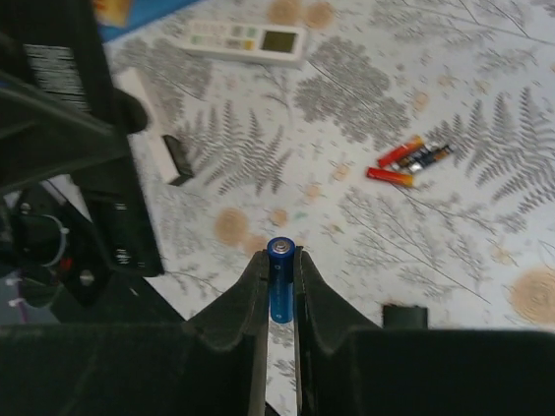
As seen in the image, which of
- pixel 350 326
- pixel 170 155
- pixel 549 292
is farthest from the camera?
pixel 170 155

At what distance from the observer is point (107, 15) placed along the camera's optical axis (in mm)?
475

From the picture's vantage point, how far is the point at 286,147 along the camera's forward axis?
15.63 inches

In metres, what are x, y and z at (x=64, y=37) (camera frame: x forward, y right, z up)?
(0.144, -0.079, 0.063)

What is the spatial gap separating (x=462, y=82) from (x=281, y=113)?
17.3 cm

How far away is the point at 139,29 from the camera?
491 mm

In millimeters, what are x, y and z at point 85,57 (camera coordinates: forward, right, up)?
(147, -73, 57)

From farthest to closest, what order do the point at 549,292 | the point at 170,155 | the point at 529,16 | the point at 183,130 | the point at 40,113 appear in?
the point at 183,130, the point at 170,155, the point at 529,16, the point at 549,292, the point at 40,113

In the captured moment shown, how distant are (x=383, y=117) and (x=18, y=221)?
422mm

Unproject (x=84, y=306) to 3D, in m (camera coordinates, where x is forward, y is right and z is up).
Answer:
(0.482, -0.240, -0.122)

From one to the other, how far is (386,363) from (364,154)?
34.6 centimetres

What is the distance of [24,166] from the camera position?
17.9 cm

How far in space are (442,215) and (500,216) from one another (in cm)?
4.5

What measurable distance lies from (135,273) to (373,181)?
8.96 inches

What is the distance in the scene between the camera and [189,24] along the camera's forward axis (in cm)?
44.2

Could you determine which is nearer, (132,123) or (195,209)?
(132,123)

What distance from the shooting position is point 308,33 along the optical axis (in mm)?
400

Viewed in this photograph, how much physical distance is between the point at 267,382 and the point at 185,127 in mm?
291

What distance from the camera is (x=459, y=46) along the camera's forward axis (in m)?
0.34

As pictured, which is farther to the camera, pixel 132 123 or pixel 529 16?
pixel 529 16

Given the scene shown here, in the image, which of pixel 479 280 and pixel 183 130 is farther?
pixel 183 130

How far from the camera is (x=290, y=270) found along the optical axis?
144 mm

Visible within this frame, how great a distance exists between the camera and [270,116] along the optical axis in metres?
0.41
